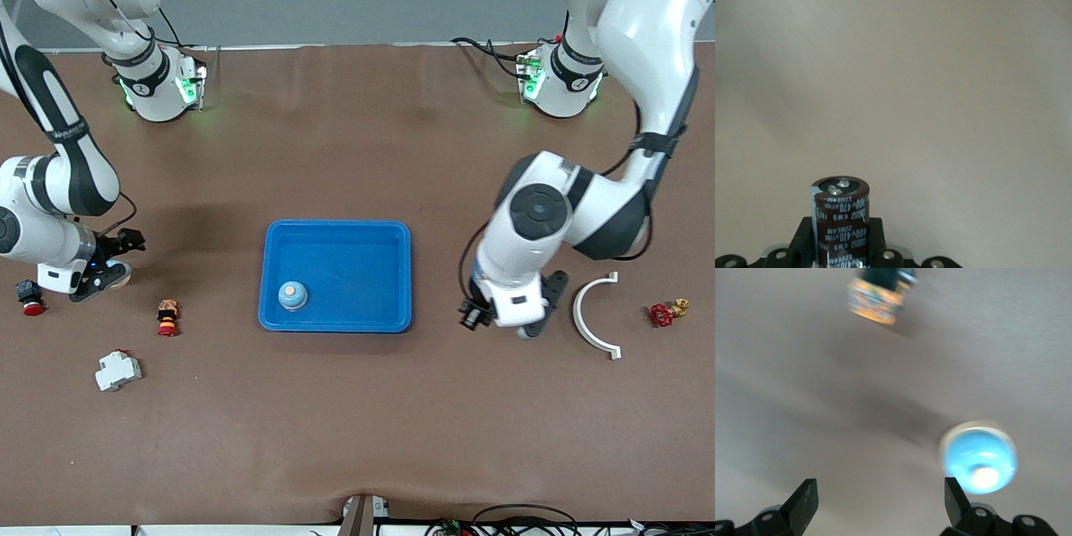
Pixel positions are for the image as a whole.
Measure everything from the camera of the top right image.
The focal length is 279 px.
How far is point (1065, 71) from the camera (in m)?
0.332
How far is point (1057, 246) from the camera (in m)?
0.355
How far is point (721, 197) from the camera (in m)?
0.331
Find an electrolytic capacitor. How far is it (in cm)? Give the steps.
Pixel: (841, 228)
Endpoints: (814, 241), (867, 241)
Size in pixels = 867 - 814 = 53 px
Physical size ≈ 2.6 cm
Distance = focal length · physical size / size in pixels = 279 · 2.6 / 53 = 13.7 cm
